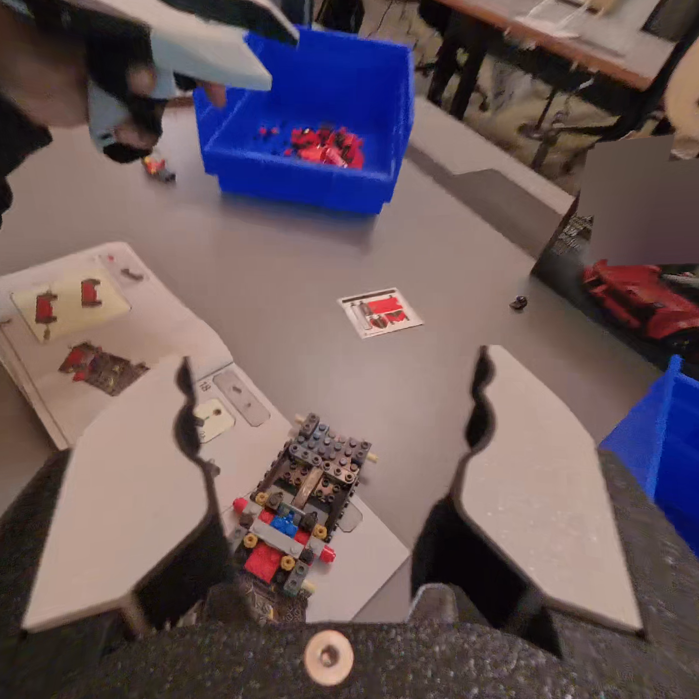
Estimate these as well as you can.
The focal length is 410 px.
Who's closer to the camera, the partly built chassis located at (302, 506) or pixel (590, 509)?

Pixel (590, 509)

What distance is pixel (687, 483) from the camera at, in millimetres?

288 millimetres

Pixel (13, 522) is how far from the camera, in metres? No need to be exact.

0.07 metres

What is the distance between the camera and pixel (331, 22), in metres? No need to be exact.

2.91 metres

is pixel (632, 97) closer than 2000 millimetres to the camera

Yes

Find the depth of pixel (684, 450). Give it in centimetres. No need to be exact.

28 centimetres

